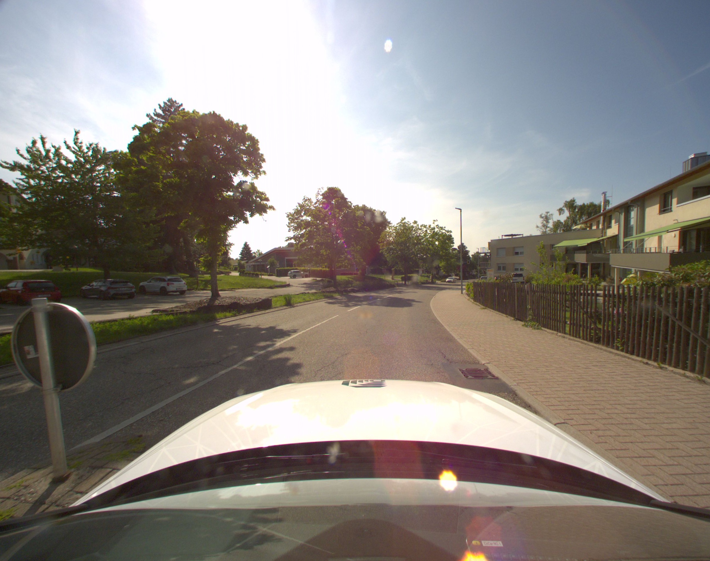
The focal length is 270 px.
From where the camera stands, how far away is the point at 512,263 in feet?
161

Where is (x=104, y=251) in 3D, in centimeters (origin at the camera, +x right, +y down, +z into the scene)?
(-2506, -262, 2606)

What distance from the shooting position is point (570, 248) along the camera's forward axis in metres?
40.3

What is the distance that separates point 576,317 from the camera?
19.8 ft

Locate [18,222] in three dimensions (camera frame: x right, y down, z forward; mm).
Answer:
(-23847, -3922, 18545)

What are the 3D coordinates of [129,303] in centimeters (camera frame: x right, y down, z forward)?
(-1515, 159, 1745)

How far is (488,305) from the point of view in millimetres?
12400

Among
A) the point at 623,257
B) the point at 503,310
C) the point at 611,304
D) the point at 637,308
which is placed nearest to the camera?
the point at 637,308

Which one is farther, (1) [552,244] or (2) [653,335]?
(1) [552,244]

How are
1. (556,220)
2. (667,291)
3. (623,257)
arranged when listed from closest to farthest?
(667,291), (623,257), (556,220)

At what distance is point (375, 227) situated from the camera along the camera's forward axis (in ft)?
198

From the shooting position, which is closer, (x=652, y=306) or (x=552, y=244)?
(x=652, y=306)

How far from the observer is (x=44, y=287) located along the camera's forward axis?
16.2 meters

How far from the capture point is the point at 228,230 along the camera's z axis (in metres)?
13.7

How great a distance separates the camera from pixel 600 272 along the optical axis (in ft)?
123

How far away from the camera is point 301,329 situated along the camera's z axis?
843 cm

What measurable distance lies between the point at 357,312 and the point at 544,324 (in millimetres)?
7235

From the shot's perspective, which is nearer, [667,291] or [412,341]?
[667,291]

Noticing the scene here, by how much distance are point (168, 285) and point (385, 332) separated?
22166mm

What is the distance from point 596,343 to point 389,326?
503cm

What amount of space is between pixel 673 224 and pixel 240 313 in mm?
28462

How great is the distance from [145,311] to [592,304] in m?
17.8

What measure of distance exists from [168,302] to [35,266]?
49.1 m
